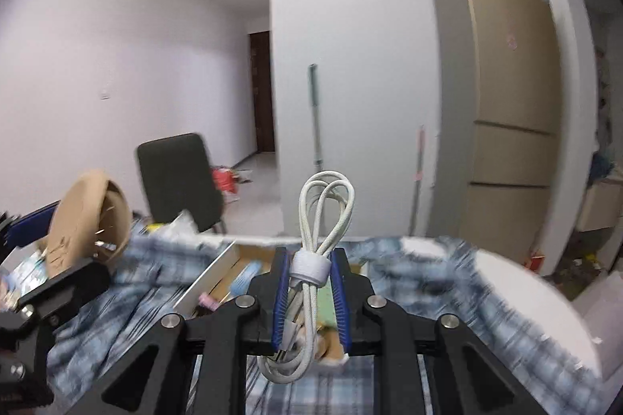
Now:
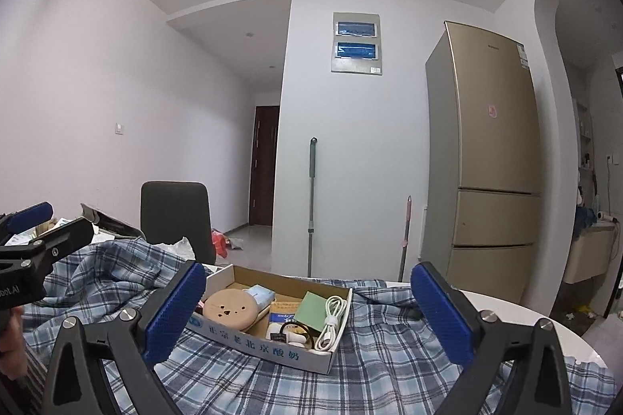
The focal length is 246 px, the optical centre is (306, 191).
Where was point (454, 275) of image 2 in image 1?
[469, 212]
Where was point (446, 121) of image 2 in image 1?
[459, 46]
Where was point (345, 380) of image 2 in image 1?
[358, 382]
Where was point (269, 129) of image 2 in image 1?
[265, 55]
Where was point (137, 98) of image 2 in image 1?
[118, 57]
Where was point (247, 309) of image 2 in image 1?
hidden
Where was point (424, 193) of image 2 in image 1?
[435, 119]
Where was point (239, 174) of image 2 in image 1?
[239, 104]
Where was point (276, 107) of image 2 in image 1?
[269, 33]
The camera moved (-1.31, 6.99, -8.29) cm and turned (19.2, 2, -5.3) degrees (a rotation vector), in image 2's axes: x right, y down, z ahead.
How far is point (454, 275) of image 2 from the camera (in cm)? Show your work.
Same point in image 1: (469, 212)
Lens distortion: too large to triangulate
Estimated depth: about 89.1 cm
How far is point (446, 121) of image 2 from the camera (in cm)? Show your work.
Same point in image 1: (459, 46)
Lens distortion: too large to triangulate
Estimated depth: about 102.3 cm
